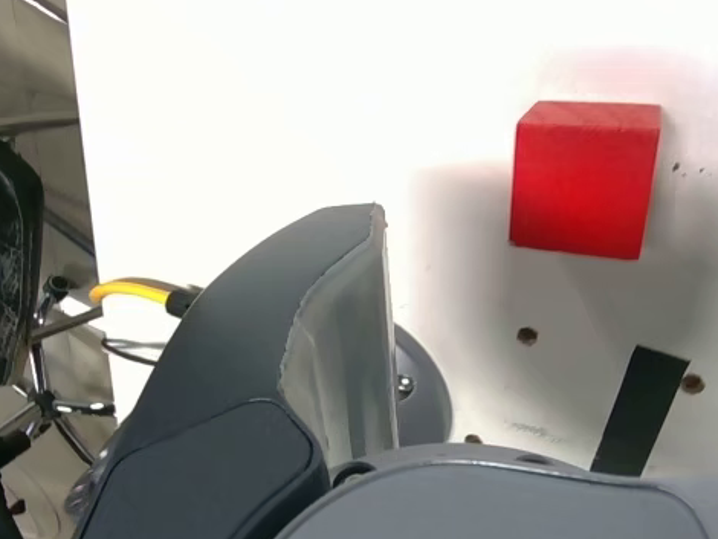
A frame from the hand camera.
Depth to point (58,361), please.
69.1 in
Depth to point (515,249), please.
9.2 in
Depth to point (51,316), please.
61.0 in
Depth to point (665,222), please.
8.1 in
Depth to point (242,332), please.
3.4 in
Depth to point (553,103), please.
7.9 in
